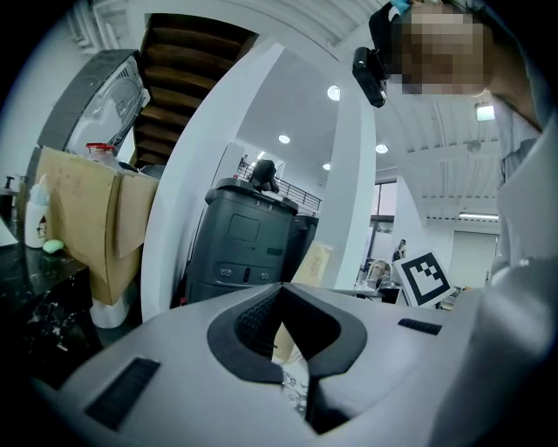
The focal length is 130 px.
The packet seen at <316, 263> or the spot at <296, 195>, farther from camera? I'd go with the spot at <296, 195>.
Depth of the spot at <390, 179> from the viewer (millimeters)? The spot at <390, 179> sits about 4858 millimeters away.
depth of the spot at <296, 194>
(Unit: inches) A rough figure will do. Estimated at 291 inches.
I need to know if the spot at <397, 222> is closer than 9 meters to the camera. Yes
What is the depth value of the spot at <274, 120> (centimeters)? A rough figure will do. Close to 468 centimeters.
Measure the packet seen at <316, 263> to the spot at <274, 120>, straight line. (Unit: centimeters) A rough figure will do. Just about 618 centimeters.
